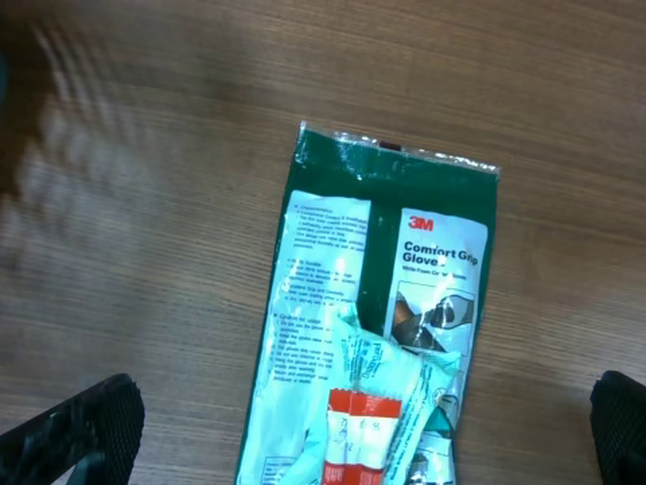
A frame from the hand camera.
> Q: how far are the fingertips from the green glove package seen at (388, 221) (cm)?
18.6 centimetres
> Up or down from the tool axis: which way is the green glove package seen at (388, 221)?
down
